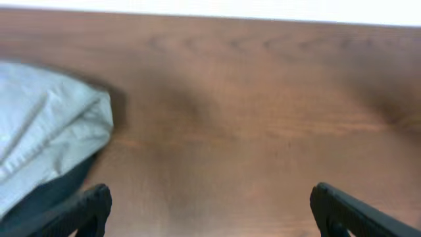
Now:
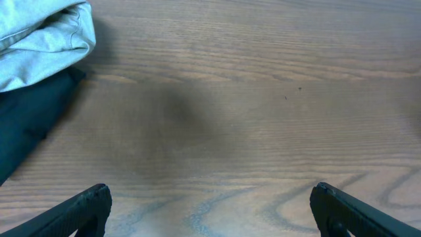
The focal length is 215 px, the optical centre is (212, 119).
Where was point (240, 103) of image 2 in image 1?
[236, 162]
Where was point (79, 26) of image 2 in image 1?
[100, 113]
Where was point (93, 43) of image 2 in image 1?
[111, 126]
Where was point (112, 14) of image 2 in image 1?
[123, 79]
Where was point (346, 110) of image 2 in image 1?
[331, 164]
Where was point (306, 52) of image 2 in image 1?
[296, 110]
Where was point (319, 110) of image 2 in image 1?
[306, 165]
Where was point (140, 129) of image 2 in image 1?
[149, 191]
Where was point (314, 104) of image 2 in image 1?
[302, 160]
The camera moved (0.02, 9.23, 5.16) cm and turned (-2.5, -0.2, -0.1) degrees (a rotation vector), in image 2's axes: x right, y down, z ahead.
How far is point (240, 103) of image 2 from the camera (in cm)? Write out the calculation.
Same point in image 1: (236, 162)
Lens distortion: small
Corrected for the turn = (236, 162) rotated by (2.5, 0.2, 0.1) degrees = (237, 152)
Parallax in y = 152 - 103 = 49 px
Pixels from centre = 152 - 119 = 33 px
Depth = (focal length × move down - pixels from centre × move ahead) / parallax = (215 × 9.23 - 33 × 5.16) / 49 = (1984.45 - 170.28) / 49 = 1814.17 / 49 = 37.0 cm
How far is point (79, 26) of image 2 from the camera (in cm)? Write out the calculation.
Same point in image 1: (100, 113)
Lens distortion: small
Corrected for the turn = (100, 113) rotated by (2.5, 0.2, 0.1) degrees = (101, 103)
Parallax in y = 103 - 26 = 77 px
Pixels from centre = 103 - 119 = -16 px
Depth = (focal length × move down - pixels from centre × move ahead) / parallax = (215 × 9.23 - (-16) × 5.16) / 77 = (1984.45 - (-82.56)) / 77 = 2067.01 / 77 = 26.8 cm
